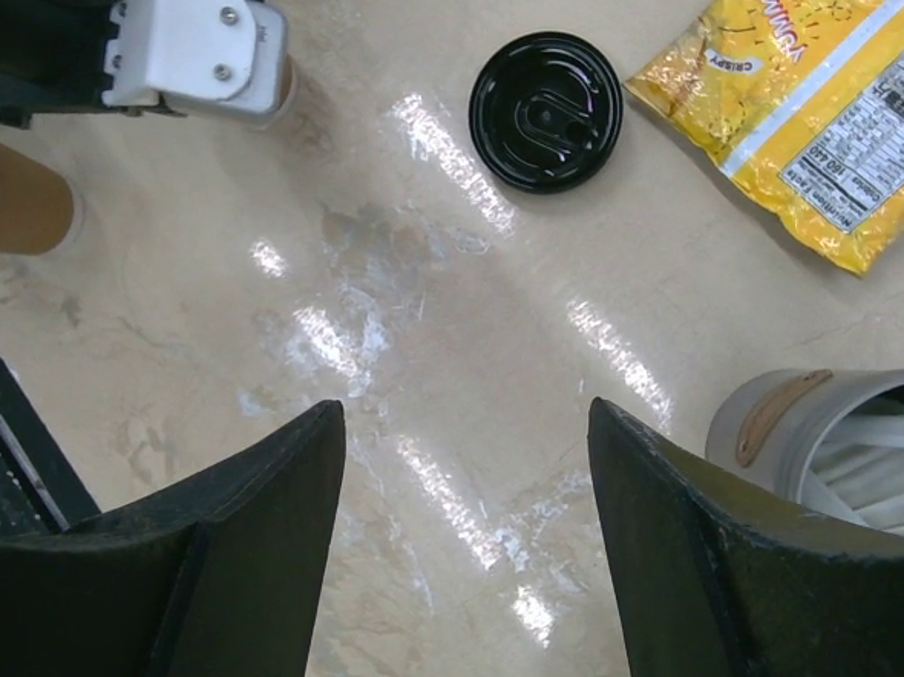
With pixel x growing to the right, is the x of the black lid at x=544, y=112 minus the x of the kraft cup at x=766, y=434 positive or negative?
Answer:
negative
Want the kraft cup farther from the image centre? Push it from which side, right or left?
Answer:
left
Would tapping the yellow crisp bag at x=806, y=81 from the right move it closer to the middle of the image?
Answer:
yes
